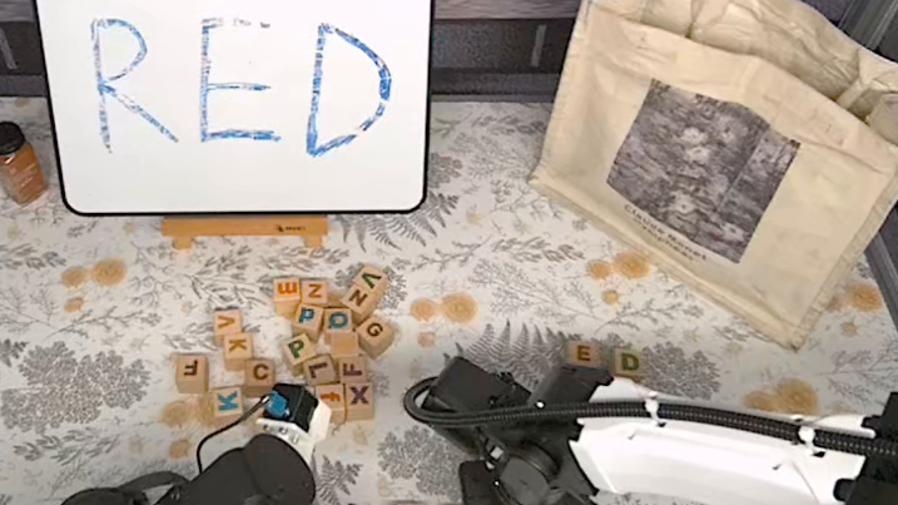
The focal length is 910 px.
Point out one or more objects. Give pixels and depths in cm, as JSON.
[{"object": "white dry-erase board", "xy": [183, 84], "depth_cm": 98.4}, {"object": "wooden board stand", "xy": [313, 231], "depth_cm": 105.8}]
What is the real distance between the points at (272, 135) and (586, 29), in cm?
35.6
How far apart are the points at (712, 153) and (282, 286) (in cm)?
48.1
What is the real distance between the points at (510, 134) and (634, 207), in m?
0.23
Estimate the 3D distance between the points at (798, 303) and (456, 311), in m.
0.36
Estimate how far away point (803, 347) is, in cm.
99.6
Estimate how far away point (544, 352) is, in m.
1.00
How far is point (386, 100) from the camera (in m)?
1.00
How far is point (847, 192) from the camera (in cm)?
84.7
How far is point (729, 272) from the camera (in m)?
0.98
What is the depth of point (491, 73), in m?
1.25
